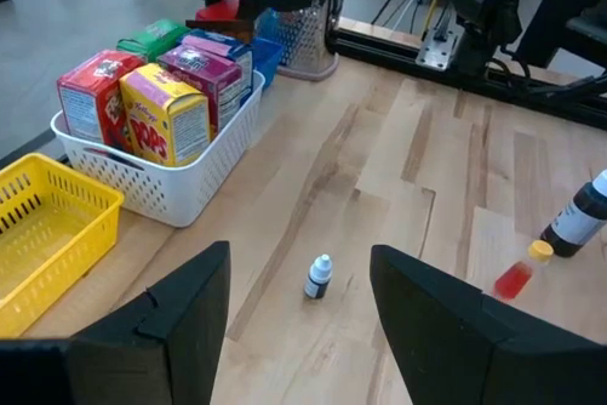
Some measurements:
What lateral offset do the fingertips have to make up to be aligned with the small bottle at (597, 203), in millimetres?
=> right 292 millimetres
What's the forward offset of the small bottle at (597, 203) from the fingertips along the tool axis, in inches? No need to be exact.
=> 9 inches
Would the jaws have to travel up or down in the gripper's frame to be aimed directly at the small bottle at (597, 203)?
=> down
